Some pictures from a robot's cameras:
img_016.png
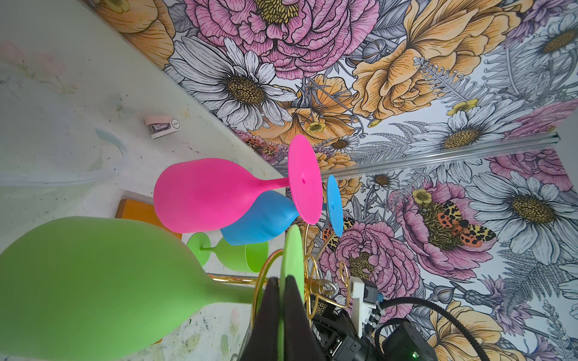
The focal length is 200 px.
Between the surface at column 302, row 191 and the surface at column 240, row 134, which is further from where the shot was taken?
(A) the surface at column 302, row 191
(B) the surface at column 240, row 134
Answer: B
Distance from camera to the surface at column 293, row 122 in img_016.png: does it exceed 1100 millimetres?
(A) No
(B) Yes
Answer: A
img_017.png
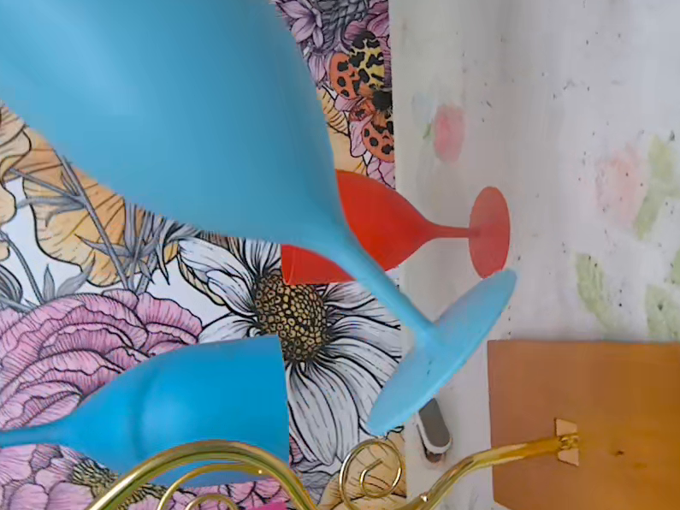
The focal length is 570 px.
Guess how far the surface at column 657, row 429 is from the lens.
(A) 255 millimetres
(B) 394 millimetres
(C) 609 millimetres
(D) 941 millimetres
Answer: A
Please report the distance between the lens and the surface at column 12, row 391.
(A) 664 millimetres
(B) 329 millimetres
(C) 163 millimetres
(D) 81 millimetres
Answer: A
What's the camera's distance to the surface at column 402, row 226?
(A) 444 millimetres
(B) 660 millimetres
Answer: A
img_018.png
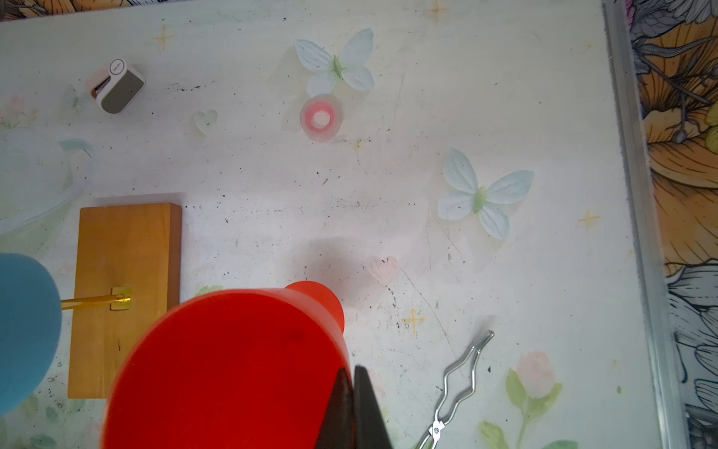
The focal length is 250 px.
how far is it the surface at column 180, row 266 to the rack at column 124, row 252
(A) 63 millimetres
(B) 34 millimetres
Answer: A
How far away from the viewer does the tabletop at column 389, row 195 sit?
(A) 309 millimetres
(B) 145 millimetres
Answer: A
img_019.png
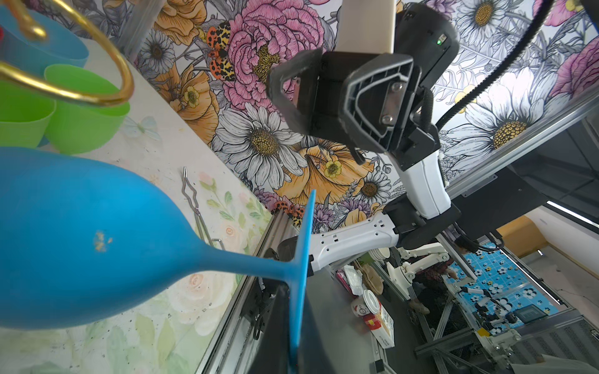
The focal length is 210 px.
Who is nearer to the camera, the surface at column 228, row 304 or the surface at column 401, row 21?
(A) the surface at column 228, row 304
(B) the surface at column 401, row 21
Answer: B
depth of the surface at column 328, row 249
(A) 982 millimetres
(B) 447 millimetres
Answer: B
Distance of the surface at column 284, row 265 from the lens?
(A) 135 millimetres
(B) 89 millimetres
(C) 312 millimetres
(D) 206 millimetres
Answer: B
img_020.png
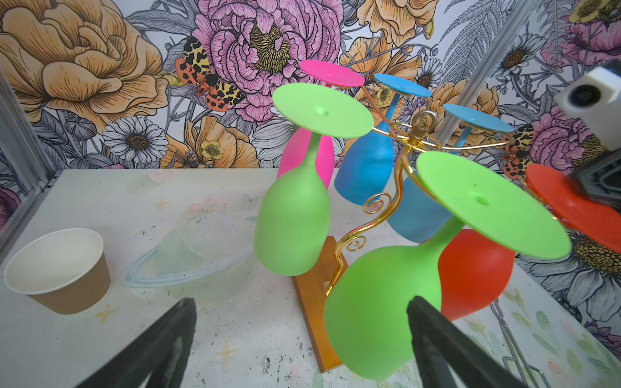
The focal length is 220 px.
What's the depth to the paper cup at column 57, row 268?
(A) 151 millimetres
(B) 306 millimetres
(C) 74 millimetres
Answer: B
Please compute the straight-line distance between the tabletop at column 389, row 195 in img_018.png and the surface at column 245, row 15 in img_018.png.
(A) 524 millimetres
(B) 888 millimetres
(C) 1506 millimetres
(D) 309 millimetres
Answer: D
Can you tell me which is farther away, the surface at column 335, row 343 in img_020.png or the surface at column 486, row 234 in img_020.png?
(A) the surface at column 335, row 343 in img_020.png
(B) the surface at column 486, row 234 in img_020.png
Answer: A
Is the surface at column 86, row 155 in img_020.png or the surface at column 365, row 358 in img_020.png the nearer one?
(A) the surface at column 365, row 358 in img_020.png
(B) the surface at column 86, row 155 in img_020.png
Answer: A
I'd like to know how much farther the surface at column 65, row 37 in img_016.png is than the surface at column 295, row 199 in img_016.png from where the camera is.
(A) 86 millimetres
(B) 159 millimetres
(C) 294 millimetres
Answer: B
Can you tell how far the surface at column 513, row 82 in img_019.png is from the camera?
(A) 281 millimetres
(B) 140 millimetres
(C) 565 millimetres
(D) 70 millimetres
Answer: C
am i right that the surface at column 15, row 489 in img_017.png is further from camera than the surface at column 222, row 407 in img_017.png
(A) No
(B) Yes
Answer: B
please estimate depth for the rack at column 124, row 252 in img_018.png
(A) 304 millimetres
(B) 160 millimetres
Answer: A
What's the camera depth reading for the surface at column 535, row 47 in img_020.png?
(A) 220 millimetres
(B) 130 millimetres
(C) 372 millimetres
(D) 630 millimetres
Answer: D
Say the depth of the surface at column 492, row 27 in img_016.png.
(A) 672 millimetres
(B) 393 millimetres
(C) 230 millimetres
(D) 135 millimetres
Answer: B
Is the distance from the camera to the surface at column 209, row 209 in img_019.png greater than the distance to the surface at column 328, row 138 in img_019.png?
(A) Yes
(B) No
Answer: A
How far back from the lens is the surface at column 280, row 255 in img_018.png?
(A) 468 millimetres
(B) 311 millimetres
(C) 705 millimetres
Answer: B
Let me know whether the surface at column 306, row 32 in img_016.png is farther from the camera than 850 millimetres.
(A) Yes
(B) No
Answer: B
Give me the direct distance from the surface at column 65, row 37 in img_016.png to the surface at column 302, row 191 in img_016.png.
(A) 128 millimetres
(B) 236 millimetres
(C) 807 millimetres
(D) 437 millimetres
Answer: D
